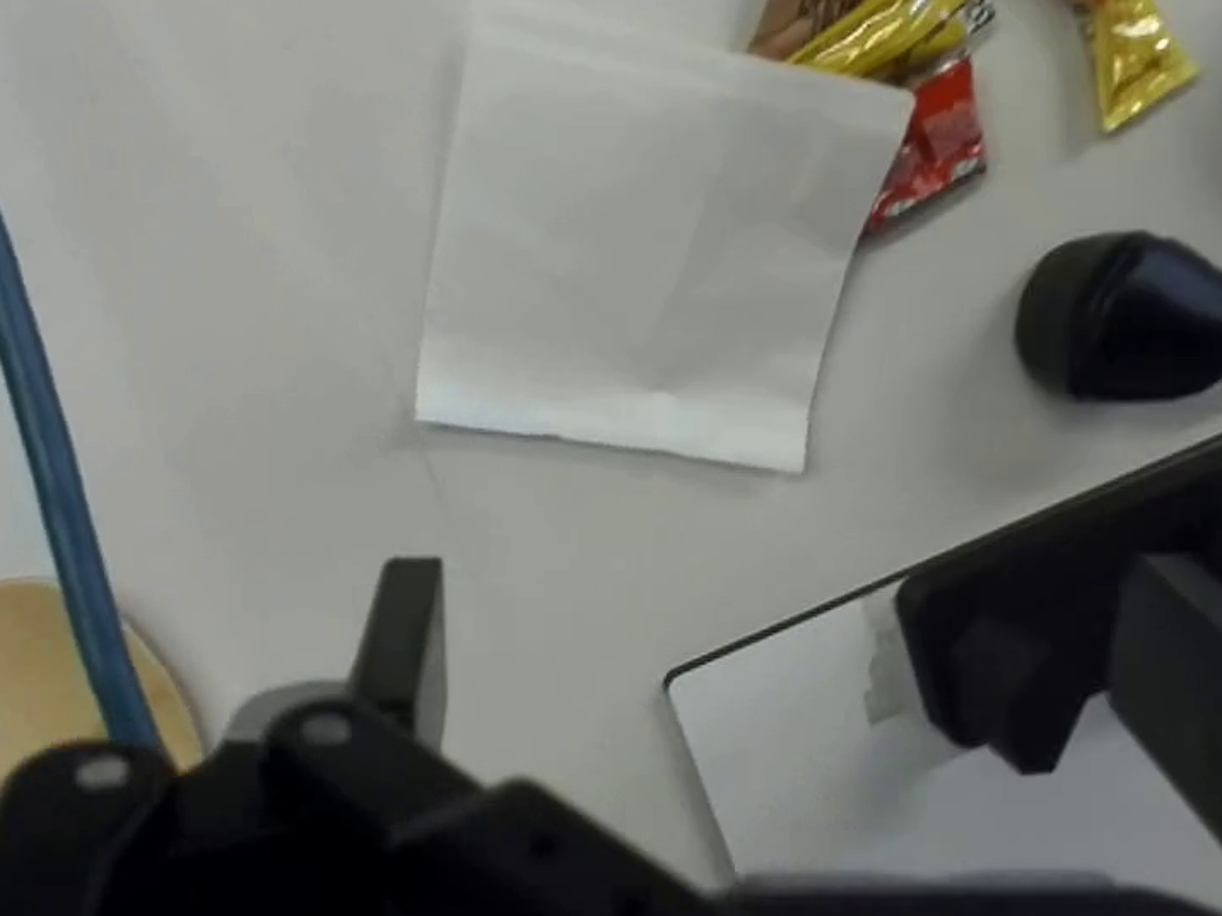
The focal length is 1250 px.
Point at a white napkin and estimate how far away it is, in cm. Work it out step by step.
Location: (669, 166)
Edge pixels: (441, 205), (843, 281)
Apparent size = sqrt((843 - 441)^2 + (281 - 205)^2) = 409 px
Real size ≈ 12.0 cm
Depth = focal length * real size / apparent size = 1250 * 12.0 / 409 = 36.7 cm
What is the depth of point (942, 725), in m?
0.41
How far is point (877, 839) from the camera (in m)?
0.43
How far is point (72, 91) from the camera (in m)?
0.33
